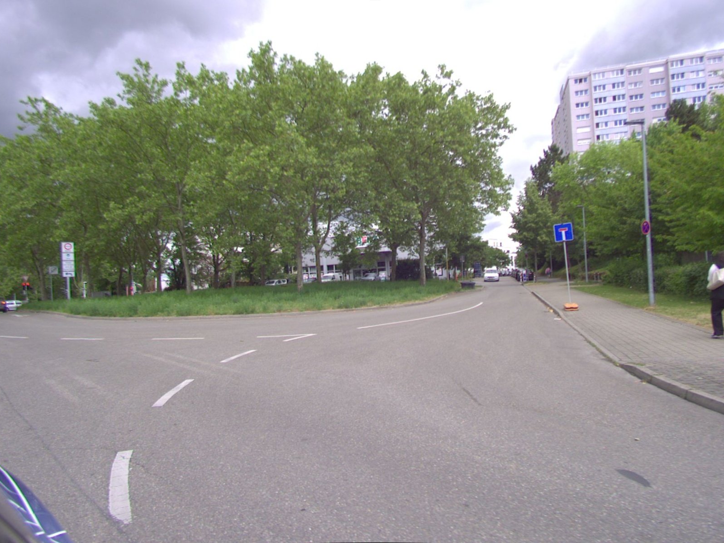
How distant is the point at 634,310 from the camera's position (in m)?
14.3

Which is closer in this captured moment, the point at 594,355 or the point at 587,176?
the point at 594,355

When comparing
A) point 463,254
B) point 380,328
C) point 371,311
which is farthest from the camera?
point 463,254

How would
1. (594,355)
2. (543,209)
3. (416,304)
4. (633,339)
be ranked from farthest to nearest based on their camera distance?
(543,209), (416,304), (633,339), (594,355)

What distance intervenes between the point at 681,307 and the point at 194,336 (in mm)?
14671

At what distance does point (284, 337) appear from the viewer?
12215mm

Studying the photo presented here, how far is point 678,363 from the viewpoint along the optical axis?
22.4 feet

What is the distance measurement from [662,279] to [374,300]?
13.4 m

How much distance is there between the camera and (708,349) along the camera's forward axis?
7.69 meters

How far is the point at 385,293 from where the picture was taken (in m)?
27.3

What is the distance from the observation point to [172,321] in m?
18.2

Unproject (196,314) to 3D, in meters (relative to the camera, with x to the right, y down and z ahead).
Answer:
(-6.66, 1.69, 18.53)

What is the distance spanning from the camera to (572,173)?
1687 inches

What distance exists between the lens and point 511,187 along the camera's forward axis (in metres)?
32.7

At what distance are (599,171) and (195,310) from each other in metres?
37.5

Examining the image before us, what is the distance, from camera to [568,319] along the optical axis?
14.1 metres

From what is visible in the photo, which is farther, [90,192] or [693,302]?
[90,192]

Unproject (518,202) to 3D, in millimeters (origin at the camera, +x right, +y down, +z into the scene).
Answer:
(14567, -6170, 41371)

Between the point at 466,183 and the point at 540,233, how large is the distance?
15.3 meters

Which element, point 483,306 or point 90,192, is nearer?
point 483,306

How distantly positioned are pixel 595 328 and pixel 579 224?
33.5 m

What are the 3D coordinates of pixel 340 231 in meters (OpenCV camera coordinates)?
(-2.22, -4.29, 49.29)

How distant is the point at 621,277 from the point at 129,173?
31.6 metres
